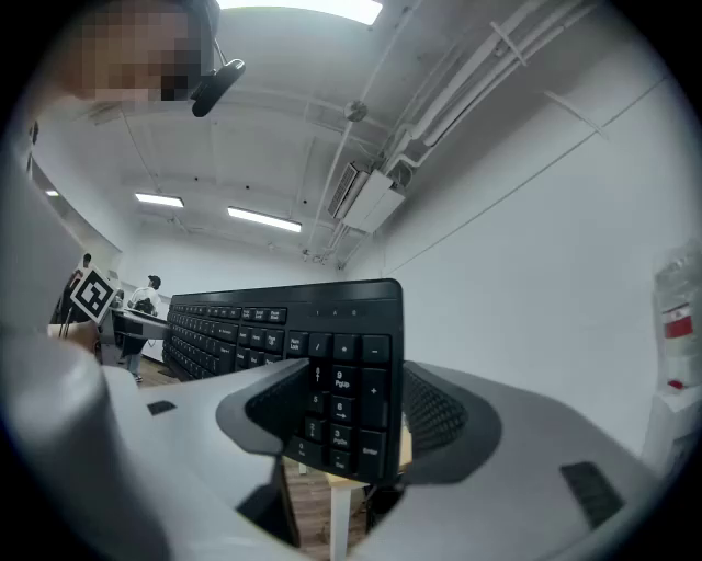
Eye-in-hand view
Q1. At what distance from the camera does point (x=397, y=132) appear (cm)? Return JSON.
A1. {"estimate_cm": 126.6}

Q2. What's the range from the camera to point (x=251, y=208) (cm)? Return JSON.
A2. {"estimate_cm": 257.9}

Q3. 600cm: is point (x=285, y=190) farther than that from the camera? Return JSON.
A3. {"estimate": false}

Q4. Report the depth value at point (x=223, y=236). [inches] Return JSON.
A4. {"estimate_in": 119.5}

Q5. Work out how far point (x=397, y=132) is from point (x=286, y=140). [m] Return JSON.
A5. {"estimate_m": 1.386}

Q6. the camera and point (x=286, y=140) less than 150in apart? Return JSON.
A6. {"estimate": true}

